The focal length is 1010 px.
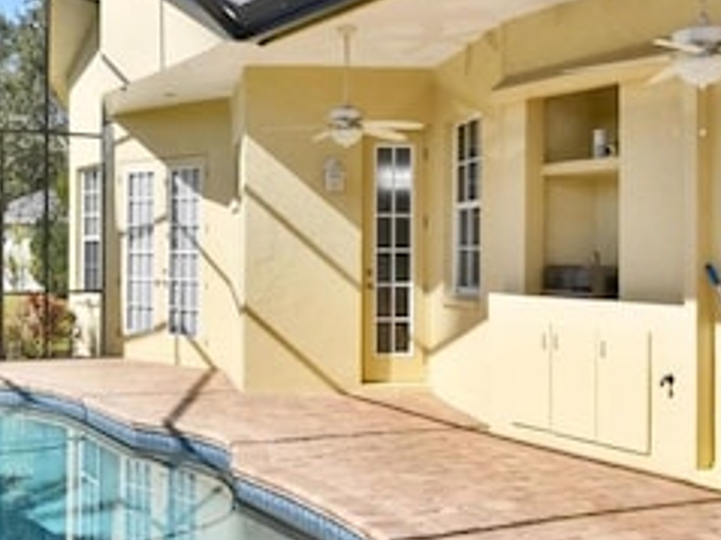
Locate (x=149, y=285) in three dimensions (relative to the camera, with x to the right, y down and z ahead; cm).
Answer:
(-268, 19, 1254)

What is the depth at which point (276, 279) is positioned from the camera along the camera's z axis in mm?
10222

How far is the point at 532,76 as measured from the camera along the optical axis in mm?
8028

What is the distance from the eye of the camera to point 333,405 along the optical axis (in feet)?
31.2

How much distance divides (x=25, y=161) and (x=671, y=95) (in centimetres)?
1673

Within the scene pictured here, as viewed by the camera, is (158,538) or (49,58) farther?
(49,58)

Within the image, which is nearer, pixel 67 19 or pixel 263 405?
pixel 263 405

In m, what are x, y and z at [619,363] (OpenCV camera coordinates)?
(1.70, 0.61, 7.37)

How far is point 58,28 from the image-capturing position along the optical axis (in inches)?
558

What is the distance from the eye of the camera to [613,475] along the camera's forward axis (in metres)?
7.21

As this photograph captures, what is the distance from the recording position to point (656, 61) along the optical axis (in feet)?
22.7

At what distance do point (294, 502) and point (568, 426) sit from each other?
238 cm

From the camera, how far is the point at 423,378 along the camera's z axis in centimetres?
1081

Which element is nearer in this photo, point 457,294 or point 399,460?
point 399,460

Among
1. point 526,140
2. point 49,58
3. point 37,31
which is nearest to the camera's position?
point 526,140

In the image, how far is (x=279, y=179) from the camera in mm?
10178

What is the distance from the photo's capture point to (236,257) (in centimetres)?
1047

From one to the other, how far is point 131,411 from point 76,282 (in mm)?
5346

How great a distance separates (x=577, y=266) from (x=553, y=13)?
82.7 inches

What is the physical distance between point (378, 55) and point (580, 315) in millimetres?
3381

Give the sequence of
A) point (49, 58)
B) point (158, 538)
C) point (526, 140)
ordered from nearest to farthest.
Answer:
point (158, 538), point (526, 140), point (49, 58)

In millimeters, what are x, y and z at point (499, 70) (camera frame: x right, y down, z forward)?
(1103, -1661, 8572)

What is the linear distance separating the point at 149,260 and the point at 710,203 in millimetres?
7444
